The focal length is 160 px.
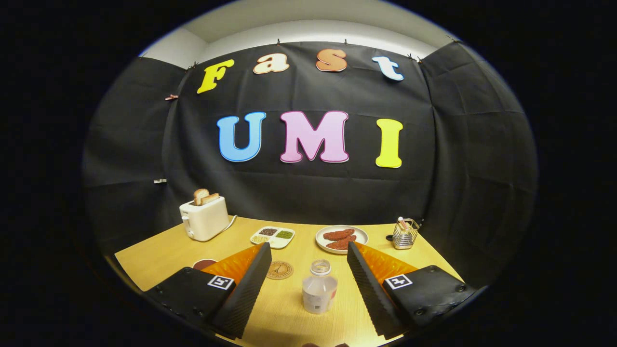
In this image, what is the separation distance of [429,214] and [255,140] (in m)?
1.12

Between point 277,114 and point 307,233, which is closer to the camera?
point 307,233

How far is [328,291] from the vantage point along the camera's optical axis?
198mm

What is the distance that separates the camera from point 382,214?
78.1 centimetres

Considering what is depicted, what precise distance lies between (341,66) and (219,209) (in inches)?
41.70

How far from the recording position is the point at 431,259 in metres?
0.34

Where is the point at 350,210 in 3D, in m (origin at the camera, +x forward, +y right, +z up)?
(0.786, 0.194, -0.181)

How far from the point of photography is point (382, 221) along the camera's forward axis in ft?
2.58

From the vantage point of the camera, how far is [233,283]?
6.4 cm

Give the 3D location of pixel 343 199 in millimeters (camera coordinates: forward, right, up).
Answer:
(779, 155, -112)

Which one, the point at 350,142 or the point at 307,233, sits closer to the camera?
the point at 307,233

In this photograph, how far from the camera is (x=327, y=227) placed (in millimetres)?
613

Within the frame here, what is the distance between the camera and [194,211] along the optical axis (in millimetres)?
434

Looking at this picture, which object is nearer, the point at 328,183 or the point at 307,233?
the point at 307,233

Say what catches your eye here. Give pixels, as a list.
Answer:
- wooden table (159, 256)
- cup (205, 263)

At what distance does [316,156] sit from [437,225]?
844 mm

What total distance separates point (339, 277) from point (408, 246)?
0.28m

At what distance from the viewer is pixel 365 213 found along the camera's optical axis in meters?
0.79
